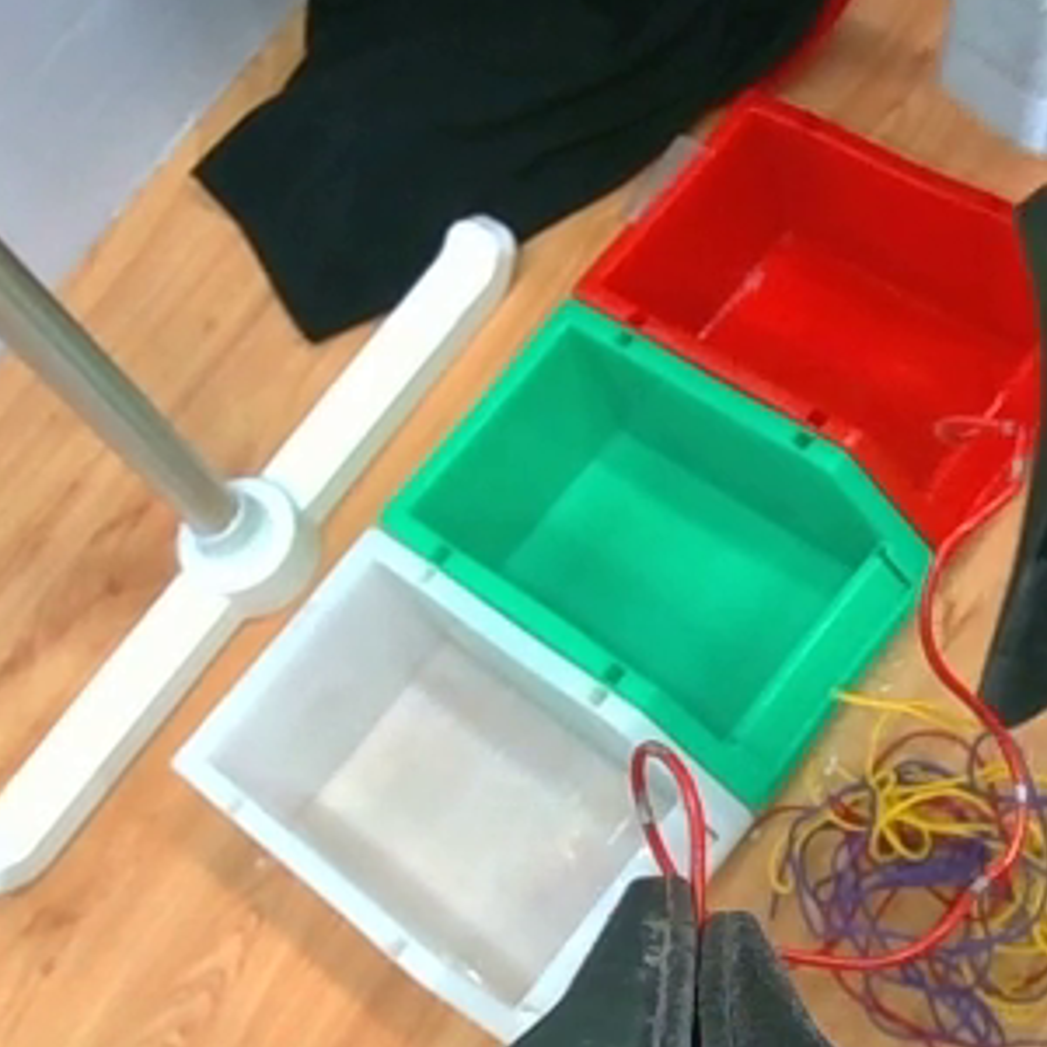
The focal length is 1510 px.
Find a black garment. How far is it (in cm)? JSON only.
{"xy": [539, 12], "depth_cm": 69.7}
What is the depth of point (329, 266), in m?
0.720
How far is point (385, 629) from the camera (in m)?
0.611
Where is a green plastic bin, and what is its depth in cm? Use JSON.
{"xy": [629, 507], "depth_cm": 65.3}
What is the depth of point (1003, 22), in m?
0.221
